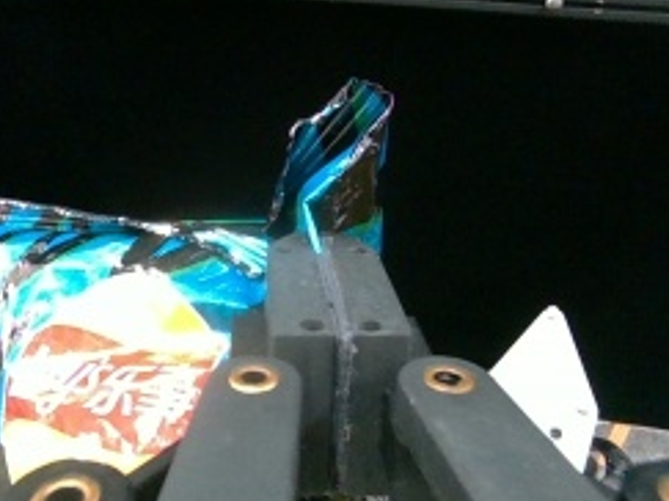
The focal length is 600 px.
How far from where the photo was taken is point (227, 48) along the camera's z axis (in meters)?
1.120

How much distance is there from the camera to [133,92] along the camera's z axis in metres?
1.176

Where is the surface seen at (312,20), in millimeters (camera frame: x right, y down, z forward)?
(-43, -418, 1085)

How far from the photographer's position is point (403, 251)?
128.1 centimetres

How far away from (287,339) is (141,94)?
1.208 meters

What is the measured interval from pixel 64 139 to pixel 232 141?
380 mm

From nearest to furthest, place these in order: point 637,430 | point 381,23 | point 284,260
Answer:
point 284,260
point 381,23
point 637,430

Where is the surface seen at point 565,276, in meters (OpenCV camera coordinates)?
(0.463, 0.053, 1.281)

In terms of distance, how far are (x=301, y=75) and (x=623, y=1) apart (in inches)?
21.13

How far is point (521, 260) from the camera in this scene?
4.166ft

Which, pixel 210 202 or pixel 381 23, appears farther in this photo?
pixel 210 202

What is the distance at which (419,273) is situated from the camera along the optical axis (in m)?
1.302

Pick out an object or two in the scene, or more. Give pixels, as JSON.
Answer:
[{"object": "snack bag", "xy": [86, 356]}]

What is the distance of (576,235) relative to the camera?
48.78 inches

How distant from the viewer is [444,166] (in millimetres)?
1193

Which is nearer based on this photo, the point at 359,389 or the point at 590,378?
the point at 359,389

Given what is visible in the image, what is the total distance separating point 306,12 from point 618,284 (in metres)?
0.820

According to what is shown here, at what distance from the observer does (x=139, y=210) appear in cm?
128.9
